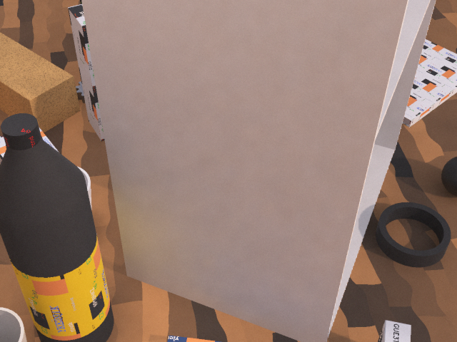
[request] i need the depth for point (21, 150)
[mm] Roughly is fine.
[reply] 522 mm
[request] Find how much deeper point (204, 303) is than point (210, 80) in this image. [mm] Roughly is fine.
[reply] 236 mm
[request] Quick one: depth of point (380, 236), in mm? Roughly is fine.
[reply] 820 mm
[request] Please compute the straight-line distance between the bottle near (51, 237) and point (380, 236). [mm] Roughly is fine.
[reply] 445 mm
